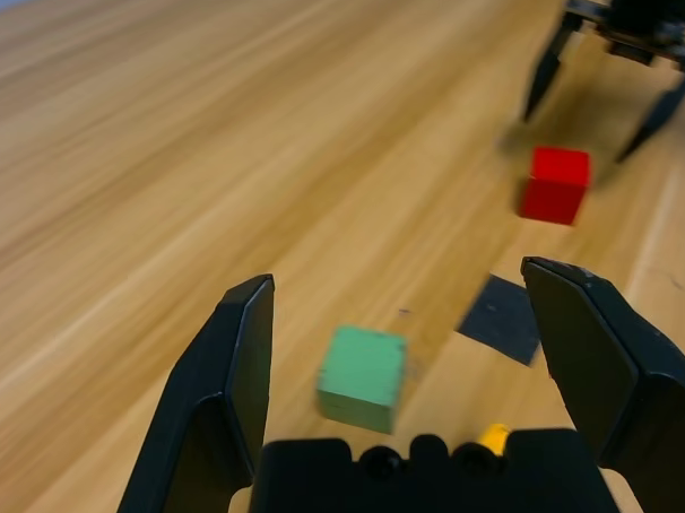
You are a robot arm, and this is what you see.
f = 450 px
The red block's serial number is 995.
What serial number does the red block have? The red block's serial number is 995.
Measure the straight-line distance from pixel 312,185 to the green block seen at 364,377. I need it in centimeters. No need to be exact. Estimated: 20 cm.
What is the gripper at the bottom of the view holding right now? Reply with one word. Nothing
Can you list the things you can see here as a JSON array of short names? ["green block", "red block", "flat dark square", "small yellow object", "black gripper in the foreground", "second black gripper", "wooden surface"]
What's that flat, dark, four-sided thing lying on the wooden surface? It looks like a flat, dark square patch lying on the wood, though I can't tell what it's made of.
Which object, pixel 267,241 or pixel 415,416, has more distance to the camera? Pixel 267,241 is the farther one.
